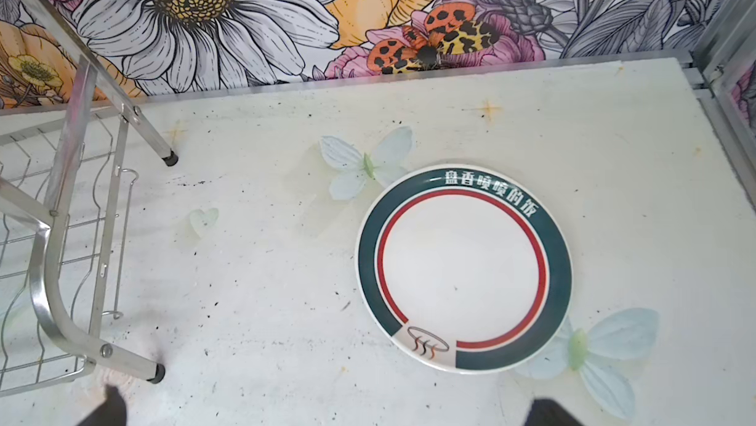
To pick up the plate at column 462, row 248, how wide is it across?
A) 17.7 cm
B) 37.1 cm
C) 8.4 cm

A) 17.7 cm

